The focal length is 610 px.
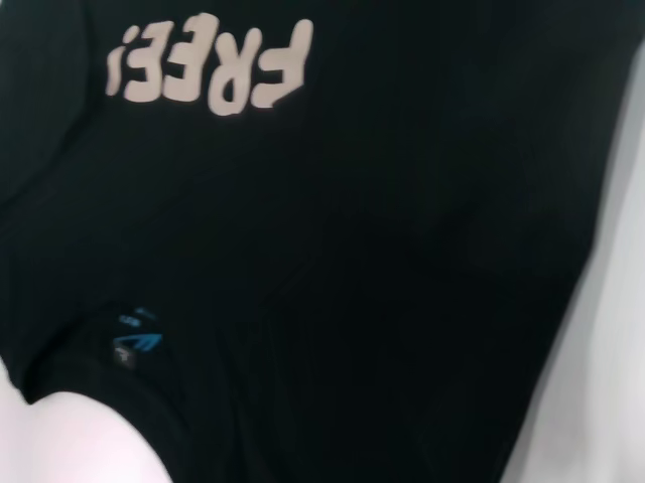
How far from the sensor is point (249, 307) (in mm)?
322

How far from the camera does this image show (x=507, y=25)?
267 millimetres

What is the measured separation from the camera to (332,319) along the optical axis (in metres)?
0.29

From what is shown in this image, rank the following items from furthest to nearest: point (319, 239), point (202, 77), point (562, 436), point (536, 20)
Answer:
1. point (202, 77)
2. point (319, 239)
3. point (536, 20)
4. point (562, 436)

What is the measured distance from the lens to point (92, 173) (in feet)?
1.39

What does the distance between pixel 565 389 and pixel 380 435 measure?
0.08 metres

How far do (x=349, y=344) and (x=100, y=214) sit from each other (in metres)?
0.21

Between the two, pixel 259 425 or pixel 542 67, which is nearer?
pixel 542 67

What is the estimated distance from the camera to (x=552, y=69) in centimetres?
25.2

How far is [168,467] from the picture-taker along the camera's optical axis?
1.097 ft

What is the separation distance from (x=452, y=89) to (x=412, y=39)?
0.119 ft

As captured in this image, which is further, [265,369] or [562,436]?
[265,369]

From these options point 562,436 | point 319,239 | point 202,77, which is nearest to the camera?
point 562,436

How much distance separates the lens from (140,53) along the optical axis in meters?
0.41

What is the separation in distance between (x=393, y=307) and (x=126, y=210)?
20.5cm

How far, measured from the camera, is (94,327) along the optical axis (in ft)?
1.28

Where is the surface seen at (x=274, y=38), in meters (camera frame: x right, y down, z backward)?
(-0.030, -0.116, -0.347)

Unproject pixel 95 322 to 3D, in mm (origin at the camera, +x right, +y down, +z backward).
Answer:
(-148, 51, -391)

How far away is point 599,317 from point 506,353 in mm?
37

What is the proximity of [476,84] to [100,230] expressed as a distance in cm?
26.2

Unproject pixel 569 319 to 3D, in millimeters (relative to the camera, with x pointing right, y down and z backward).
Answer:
(90, 29, -230)

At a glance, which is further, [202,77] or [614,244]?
[202,77]

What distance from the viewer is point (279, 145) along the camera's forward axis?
329mm
